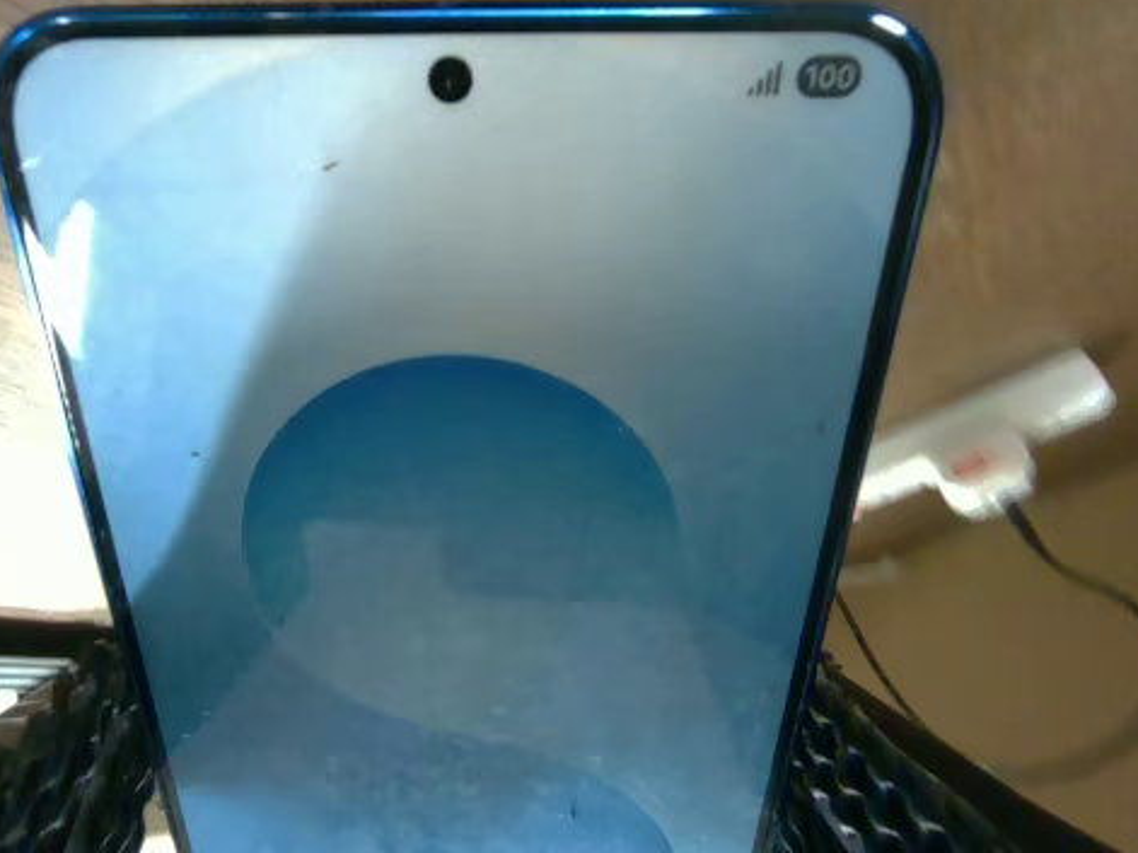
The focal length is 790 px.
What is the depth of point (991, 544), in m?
0.808
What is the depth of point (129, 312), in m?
0.071
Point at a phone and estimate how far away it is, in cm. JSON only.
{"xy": [467, 257], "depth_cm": 6.8}
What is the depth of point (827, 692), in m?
0.086
